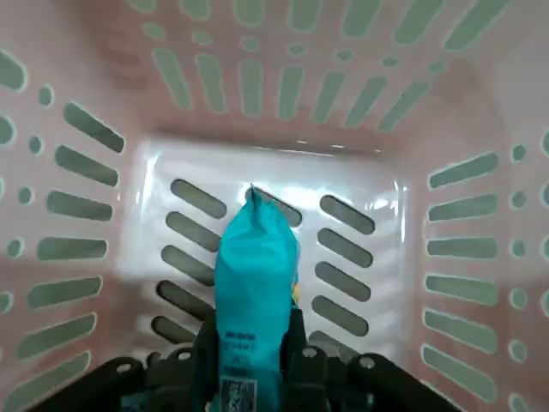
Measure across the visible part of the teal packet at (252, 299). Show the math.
Real size ~ 3.0 cm
Edges: (215, 297), (292, 302)
Apparent size = sqrt((292 - 215)**2 + (302 - 297)**2) = 77 px
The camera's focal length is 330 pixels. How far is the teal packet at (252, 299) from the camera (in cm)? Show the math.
Distance from the camera = focal length * real size / apparent size = 330 * 3.0 / 77 = 12.9 cm
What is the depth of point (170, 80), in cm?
14.1
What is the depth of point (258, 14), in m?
0.100
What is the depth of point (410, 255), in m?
0.175
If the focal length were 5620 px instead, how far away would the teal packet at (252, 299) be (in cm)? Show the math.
Distance from the camera = focal length * real size / apparent size = 5620 * 3.0 / 77 = 219.0 cm
